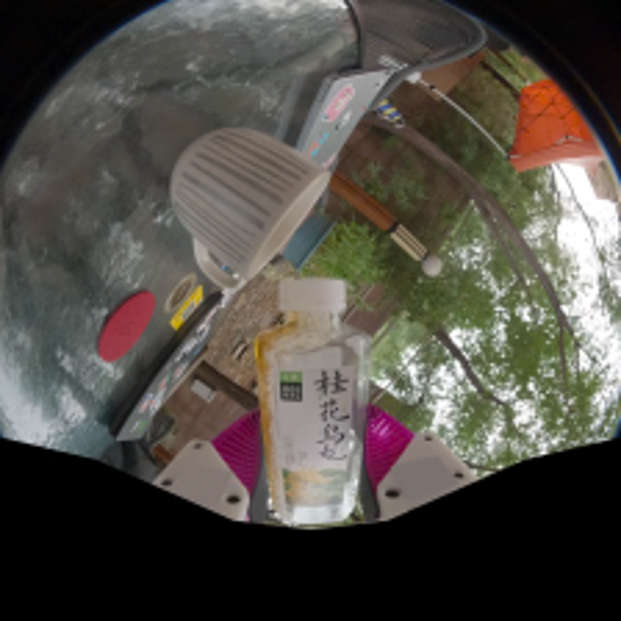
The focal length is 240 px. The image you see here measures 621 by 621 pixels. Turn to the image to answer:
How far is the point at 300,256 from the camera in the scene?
0.511 metres

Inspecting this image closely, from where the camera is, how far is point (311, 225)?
50.1 centimetres

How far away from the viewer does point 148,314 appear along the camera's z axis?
0.247m

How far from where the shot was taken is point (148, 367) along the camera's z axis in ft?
1.093

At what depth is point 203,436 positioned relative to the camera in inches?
156.24

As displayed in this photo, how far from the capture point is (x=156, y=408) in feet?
1.495

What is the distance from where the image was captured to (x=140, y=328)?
243mm

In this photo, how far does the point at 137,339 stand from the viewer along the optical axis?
0.815 feet
